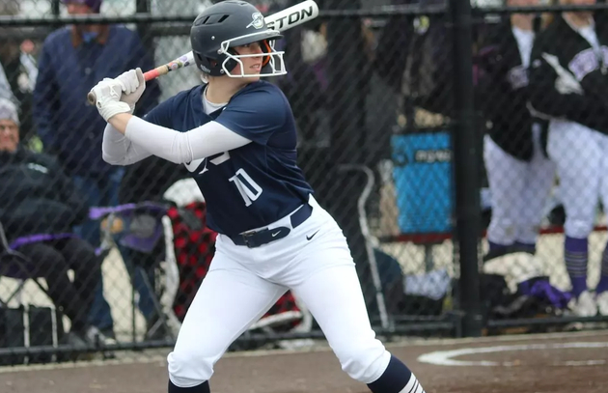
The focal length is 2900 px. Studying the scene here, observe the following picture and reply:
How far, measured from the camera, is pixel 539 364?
52.4 ft

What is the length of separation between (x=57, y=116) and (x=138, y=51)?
2.36ft

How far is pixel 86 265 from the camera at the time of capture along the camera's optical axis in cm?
1684

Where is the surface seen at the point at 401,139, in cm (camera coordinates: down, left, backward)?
(-38, -65, -1942)

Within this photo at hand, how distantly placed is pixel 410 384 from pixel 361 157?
902 centimetres

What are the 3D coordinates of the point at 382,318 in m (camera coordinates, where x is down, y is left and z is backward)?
(0.76, -0.49, -18.22)

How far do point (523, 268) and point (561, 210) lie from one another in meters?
3.54

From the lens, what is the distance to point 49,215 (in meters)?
16.6

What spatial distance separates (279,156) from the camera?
9.90 m

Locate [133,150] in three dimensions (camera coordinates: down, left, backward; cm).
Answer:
(-16, 59, -1011)

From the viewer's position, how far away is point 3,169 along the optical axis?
54.6 ft

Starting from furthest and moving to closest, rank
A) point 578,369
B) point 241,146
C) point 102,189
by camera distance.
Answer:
point 102,189, point 578,369, point 241,146

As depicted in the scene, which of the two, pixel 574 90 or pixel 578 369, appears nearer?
pixel 578 369

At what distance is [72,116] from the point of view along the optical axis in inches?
699

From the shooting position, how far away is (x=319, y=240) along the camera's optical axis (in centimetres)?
994

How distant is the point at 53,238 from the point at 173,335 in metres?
1.22

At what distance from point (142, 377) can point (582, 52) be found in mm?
4184

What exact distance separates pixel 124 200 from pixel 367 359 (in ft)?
27.6

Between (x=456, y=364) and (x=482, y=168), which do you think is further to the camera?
(x=482, y=168)

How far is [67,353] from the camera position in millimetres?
17401

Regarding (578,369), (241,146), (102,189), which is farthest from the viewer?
(102,189)

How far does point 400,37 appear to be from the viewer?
61.5 feet
